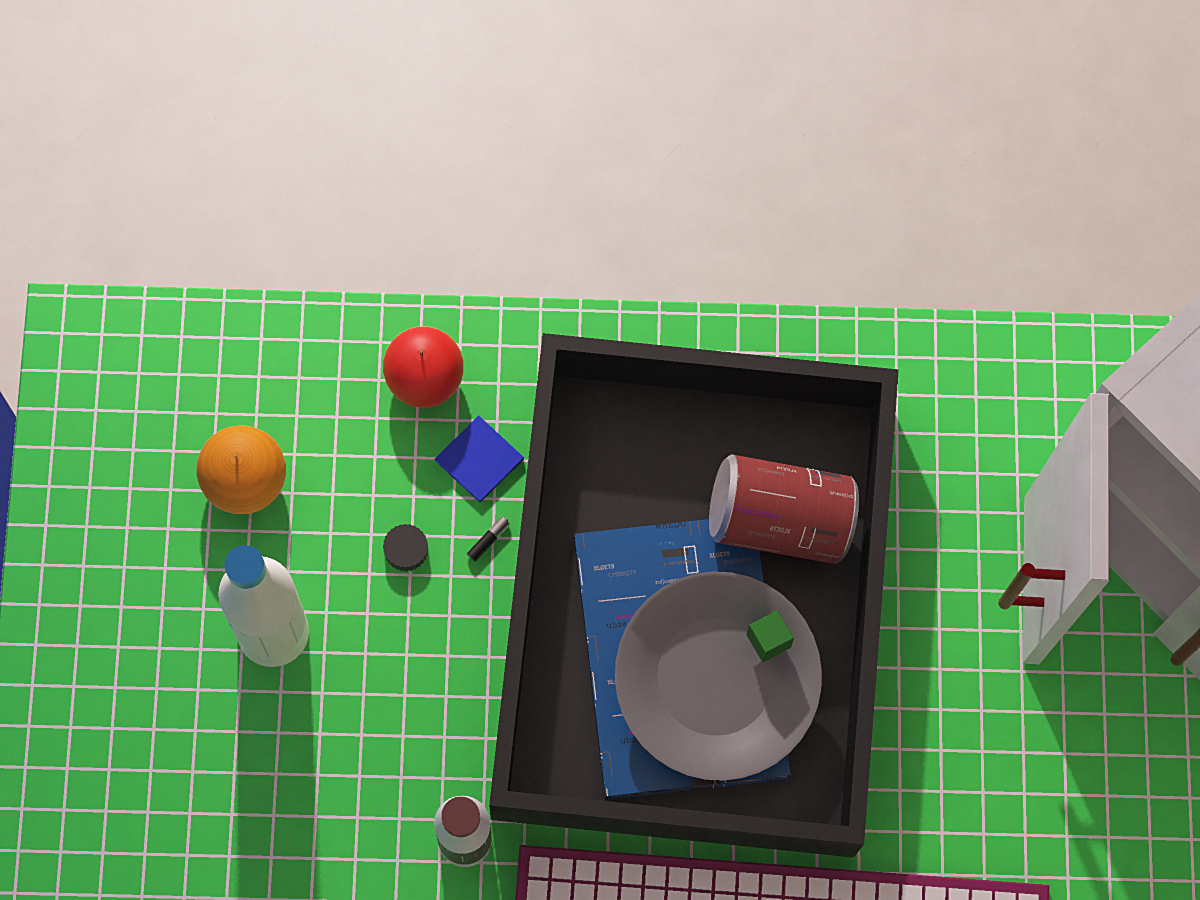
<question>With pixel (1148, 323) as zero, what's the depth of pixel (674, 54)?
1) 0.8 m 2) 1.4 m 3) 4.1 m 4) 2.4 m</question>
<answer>1</answer>
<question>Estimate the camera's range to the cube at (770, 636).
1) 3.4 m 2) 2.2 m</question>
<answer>2</answer>
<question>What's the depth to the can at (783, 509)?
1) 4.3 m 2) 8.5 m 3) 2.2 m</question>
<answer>3</answer>
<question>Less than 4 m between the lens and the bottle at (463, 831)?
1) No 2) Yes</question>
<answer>2</answer>
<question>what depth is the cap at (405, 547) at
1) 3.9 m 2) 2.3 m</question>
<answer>2</answer>
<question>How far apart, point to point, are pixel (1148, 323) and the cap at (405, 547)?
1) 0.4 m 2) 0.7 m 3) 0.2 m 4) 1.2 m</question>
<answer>2</answer>
